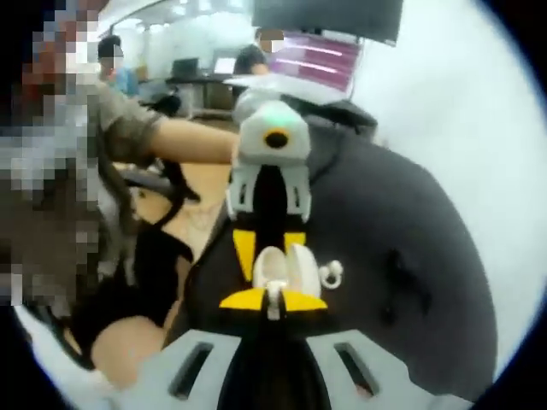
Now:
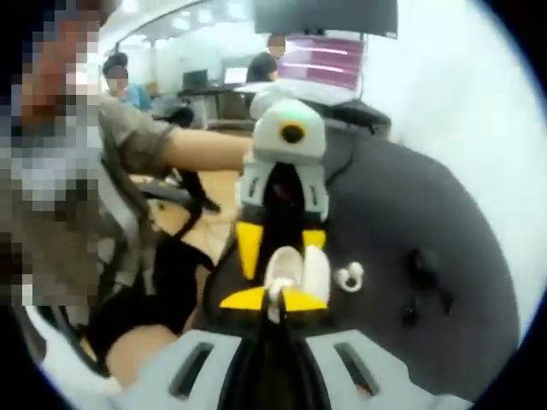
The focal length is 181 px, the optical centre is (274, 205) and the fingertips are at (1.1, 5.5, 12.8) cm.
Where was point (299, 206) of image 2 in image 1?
[283, 207]
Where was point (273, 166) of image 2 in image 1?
[258, 170]
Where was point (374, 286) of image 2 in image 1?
[352, 284]
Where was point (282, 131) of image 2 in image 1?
[267, 137]
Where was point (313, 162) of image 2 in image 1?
[297, 165]
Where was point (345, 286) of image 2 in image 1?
[326, 283]
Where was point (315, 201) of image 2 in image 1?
[298, 203]
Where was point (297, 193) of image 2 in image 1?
[280, 195]
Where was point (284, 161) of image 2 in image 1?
[269, 164]
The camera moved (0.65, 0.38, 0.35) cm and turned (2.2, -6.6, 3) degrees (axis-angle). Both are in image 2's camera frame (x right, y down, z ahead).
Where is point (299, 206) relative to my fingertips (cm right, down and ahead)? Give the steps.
Same point in image 1: (283, 207)
Lens distortion: small
With the camera's turn undone = (283, 207) rotated by (-2.2, 6.6, -3) degrees = (304, 213)
Parallax in y = 213 - 206 = 7 px, too small to triangulate
Estimated depth ≈ 19.3 cm
Right of the camera = (x - centre x) · depth / focal length = (299 - 274) · 19.3 / 181 = 2.7 cm
Down from the camera = (y - centre y) · depth / focal length = (206 - 205) · 19.3 / 181 = 0.1 cm
Offset = (right, down, depth) - fingertips = (2.7, 0.1, 19.3) - (1.1, 5.5, 12.8) = (1.6, -5.4, 6.5) cm
If I closed now, would that point be between the fingertips? no
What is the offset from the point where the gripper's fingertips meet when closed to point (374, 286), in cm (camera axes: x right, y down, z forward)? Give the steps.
Same point in image 1: (352, 284)
Lens distortion: too large to triangulate
Estimated depth ≈ 16.0 cm
Right of the camera ≈ 10.7 cm
Down from the camera ≈ 8.7 cm
Offset = (right, down, depth) - fingertips = (10.7, 8.7, 16.0) - (1.1, 5.5, 12.8) = (9.6, 3.2, 3.2) cm
If I closed now, would that point be between the fingertips? no
